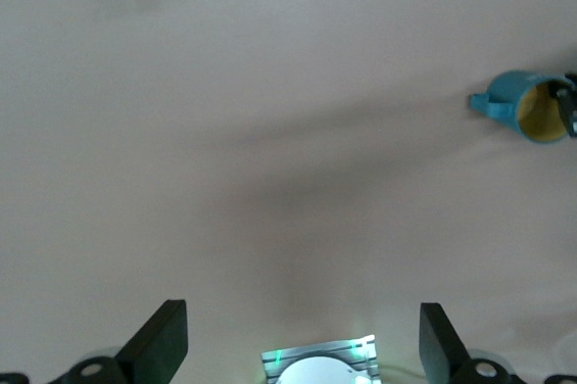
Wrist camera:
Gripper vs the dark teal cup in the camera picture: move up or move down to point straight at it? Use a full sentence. Judging by the wrist camera, the tool tip reaches alignment with the dark teal cup by moving up.
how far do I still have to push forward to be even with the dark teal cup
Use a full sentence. To be level with the dark teal cup, the gripper must still advance 309 millimeters.
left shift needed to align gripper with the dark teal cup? No.
